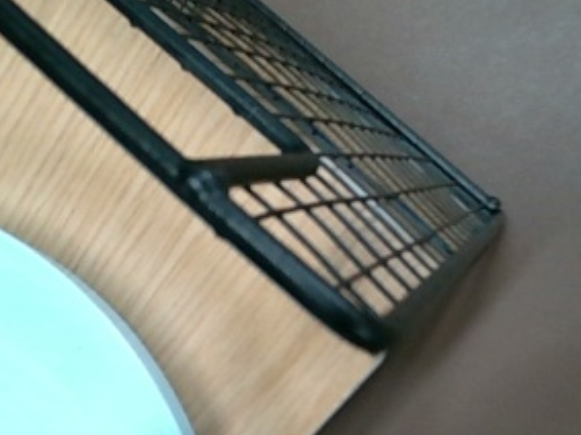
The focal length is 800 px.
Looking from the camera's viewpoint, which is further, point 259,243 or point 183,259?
point 183,259

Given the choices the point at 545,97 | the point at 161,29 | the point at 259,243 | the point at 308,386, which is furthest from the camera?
the point at 545,97

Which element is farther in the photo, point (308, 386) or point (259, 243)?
point (308, 386)

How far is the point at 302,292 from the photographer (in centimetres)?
9.3

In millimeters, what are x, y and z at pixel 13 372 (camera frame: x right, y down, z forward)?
(-75, 42, 210)

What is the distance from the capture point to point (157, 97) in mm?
194

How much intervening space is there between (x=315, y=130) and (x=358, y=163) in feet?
0.045

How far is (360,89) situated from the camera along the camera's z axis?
34.4 cm

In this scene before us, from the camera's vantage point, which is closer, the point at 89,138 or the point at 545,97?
the point at 89,138

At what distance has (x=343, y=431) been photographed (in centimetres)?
35.8

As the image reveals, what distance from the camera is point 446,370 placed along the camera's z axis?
1.119 ft

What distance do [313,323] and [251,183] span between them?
0.081 metres

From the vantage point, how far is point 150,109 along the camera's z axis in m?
0.195

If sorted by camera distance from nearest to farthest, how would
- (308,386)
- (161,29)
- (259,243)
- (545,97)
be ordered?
(259,243) < (161,29) < (308,386) < (545,97)

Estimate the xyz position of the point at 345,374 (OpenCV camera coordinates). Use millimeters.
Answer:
(13, 37, 184)

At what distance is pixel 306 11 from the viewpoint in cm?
34.9

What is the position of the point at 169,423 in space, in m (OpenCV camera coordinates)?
(-0.029, 0.049, 0.184)

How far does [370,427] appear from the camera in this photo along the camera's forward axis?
13.92 inches

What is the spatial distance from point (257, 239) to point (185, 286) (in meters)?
0.105

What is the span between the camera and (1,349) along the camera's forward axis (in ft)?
0.689

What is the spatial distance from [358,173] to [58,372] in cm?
9.4

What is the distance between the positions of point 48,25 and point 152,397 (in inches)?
3.71

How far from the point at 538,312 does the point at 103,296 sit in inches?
7.73
